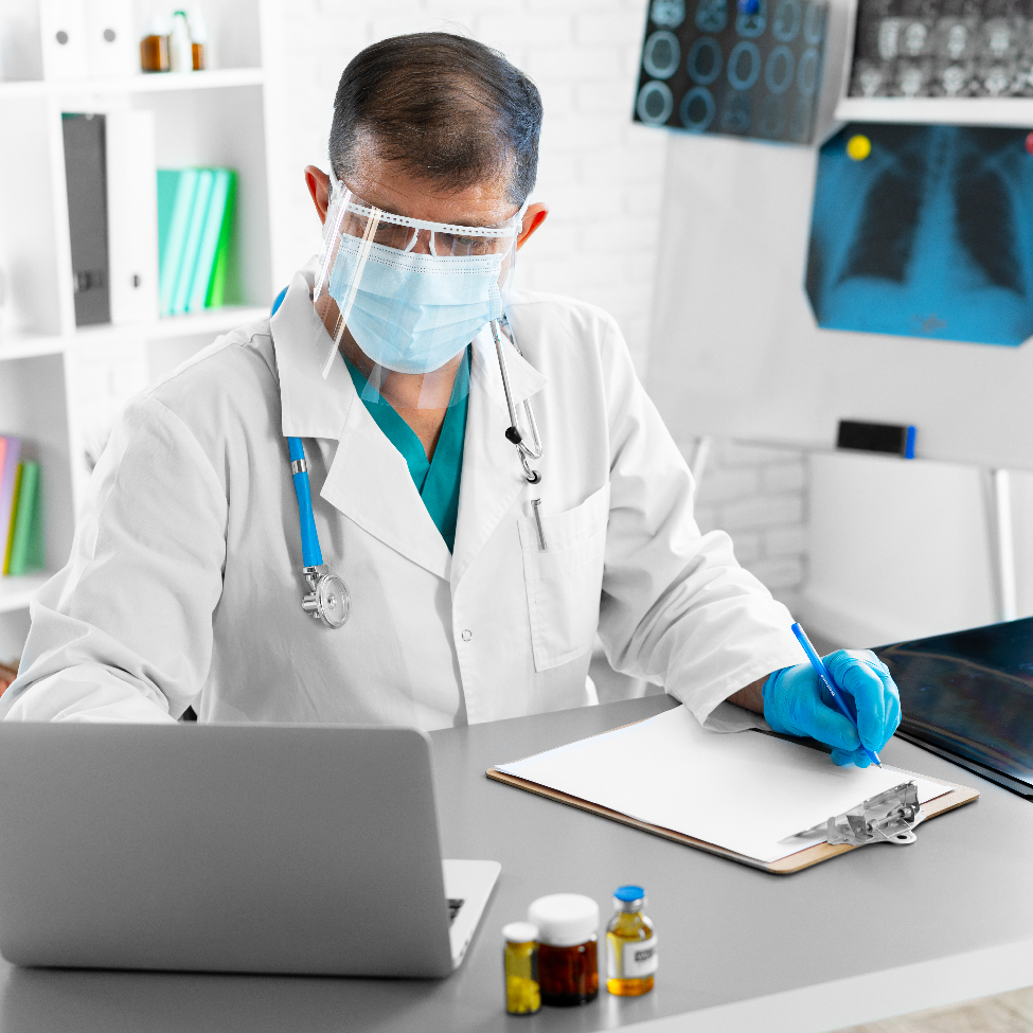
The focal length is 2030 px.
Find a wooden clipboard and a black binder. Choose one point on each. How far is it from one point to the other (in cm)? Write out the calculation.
Wooden clipboard: at (723, 852), depth: about 148.9 cm
Black binder: at (87, 216), depth: about 262.4 cm
Gap across the image: about 95.0 cm
Depth gap = 262.4 - 148.9 = 113.5 cm
Straight-line distance = sqrt(gap across the image^2 + depth gap^2) = sqrt(95.0^2 + 113.5^2) = 148.0 cm
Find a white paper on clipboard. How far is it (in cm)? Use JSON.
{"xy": [710, 783], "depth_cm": 159.6}
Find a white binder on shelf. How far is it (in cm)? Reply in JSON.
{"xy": [132, 216], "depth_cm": 265.4}
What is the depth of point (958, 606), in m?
3.457
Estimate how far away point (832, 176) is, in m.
2.511
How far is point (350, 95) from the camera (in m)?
1.708
